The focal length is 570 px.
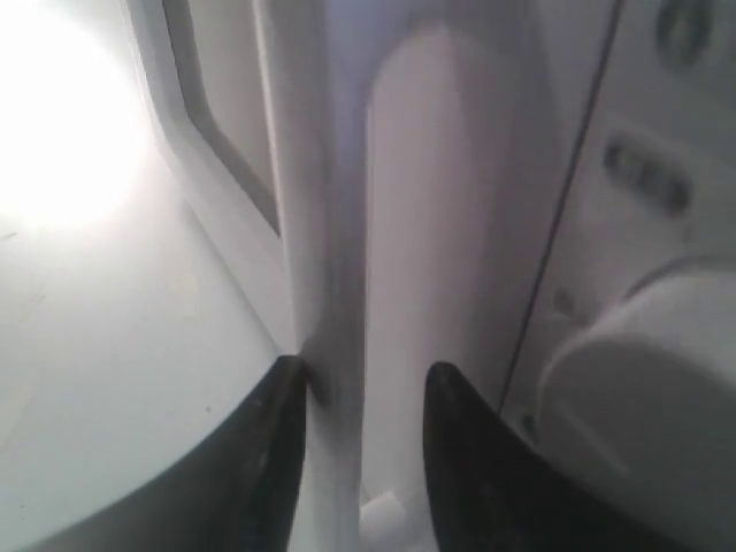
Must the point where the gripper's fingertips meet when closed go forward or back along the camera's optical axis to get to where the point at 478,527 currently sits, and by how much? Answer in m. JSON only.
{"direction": "back", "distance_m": 0.047}

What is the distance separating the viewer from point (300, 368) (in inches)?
4.35

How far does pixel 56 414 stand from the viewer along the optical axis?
0.859 feet

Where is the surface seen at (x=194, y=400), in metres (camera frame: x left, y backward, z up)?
(0.082, -0.272, -0.071)

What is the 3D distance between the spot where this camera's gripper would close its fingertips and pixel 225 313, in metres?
0.212

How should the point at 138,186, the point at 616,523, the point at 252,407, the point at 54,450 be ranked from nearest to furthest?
1. the point at 616,523
2. the point at 252,407
3. the point at 54,450
4. the point at 138,186

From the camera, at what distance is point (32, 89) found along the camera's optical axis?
0.514 meters

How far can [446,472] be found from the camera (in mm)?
94

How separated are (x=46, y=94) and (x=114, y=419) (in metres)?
0.368

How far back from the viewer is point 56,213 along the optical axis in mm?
381

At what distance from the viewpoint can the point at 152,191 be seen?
1.326ft

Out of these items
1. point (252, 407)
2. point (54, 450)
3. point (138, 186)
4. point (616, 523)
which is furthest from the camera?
point (138, 186)

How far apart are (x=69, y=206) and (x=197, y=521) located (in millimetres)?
378

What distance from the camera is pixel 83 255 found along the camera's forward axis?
1.145 ft

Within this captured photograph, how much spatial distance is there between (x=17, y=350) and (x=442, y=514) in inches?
10.62

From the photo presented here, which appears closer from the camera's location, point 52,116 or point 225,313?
point 225,313

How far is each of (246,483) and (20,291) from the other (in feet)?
1.011

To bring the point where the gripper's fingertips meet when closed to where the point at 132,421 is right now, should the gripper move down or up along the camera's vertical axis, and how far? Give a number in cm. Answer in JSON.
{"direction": "down", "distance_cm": 4.5}

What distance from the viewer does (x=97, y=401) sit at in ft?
0.880

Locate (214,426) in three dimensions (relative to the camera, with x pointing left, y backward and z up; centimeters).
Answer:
(7.0, -26.3, -8.0)

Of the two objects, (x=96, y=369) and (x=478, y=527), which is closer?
(x=478, y=527)

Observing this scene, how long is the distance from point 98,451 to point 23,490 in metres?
0.030

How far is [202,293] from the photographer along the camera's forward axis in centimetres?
32.8

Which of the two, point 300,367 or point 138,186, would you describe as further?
point 138,186

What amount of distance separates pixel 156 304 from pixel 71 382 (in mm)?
61

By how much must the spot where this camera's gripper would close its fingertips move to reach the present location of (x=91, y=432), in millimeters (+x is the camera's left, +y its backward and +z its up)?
(122, -136, -49)

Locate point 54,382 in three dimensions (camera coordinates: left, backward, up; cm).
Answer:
(15.0, -27.5, -6.2)
